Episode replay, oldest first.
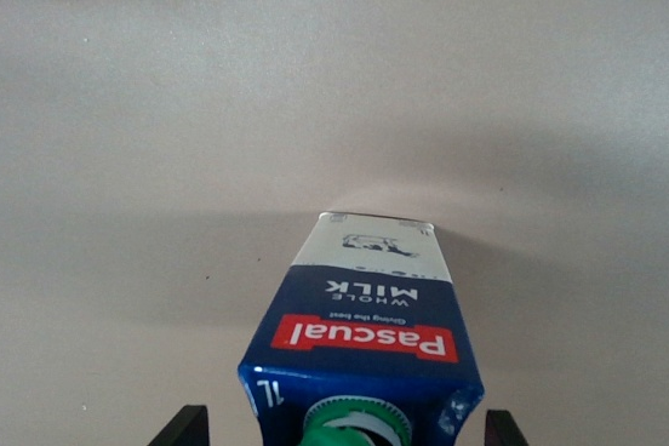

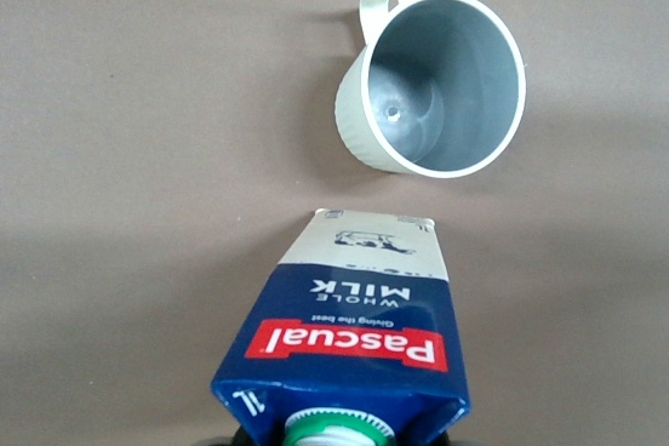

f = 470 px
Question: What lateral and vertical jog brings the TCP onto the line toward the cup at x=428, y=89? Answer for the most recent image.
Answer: Move 4.3 cm right and 15.9 cm up.

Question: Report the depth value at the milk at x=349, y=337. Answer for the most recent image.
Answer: Its depth is about 13.9 cm.

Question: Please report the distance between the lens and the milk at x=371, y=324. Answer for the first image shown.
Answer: 16.1 cm or so.

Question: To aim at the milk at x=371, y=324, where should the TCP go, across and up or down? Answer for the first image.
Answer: 0.8 cm right and 4.0 cm up to line up with the milk at x=371, y=324.

